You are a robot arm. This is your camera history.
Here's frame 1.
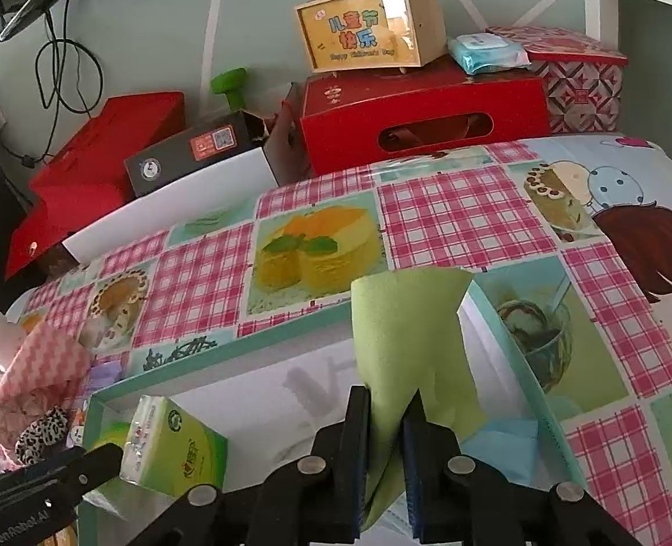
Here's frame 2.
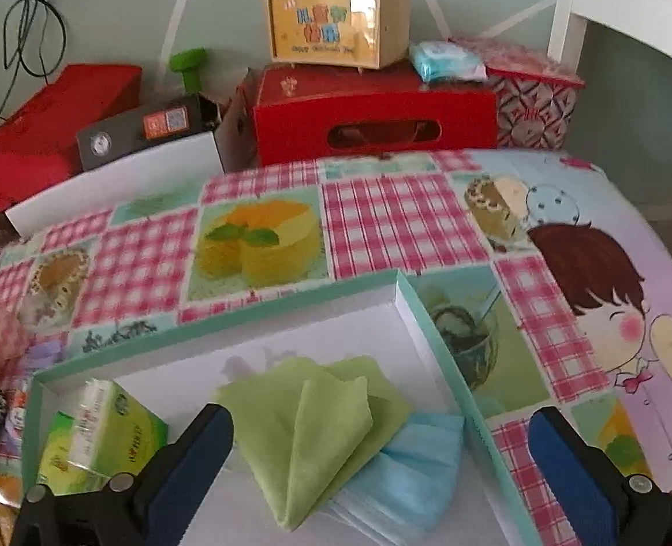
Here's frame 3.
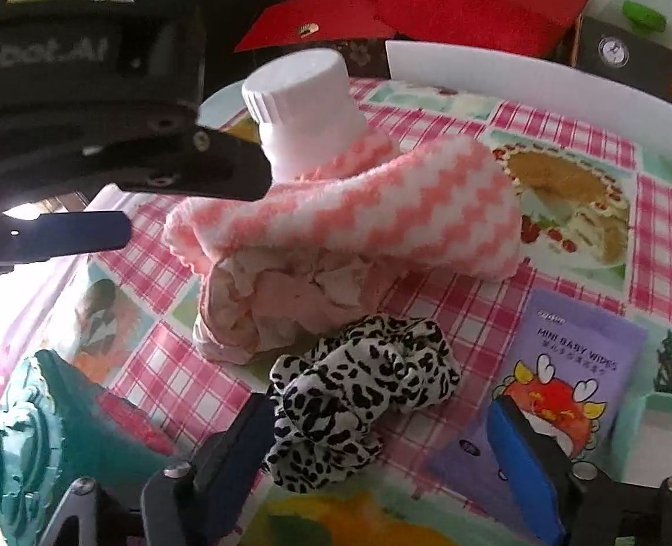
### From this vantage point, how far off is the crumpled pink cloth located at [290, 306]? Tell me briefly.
Around 14.0 centimeters.

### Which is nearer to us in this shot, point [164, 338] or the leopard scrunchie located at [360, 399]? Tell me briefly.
The leopard scrunchie located at [360, 399] is closest.

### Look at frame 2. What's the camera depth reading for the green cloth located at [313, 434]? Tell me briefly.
Its depth is about 14.6 centimeters.

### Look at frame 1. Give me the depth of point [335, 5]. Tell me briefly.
About 41.0 centimeters.

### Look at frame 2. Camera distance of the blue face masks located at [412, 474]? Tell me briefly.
Roughly 13.8 centimeters from the viewpoint.

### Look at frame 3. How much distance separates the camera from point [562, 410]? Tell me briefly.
The depth is 10.7 centimeters.

